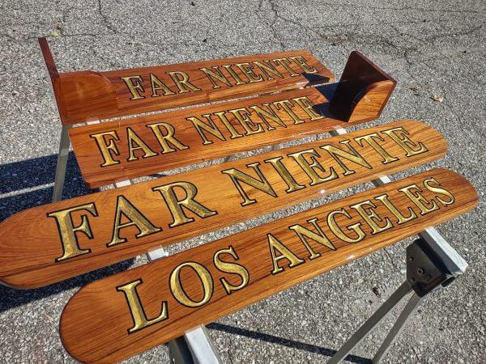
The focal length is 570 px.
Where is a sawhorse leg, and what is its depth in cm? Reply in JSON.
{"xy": [61, 163], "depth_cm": 201.4}
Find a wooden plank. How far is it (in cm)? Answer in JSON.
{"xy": [196, 133], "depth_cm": 184.1}
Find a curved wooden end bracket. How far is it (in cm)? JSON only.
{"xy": [78, 91], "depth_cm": 175.1}
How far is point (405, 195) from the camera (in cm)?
180.6
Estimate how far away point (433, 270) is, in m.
1.670
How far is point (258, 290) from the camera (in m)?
1.499
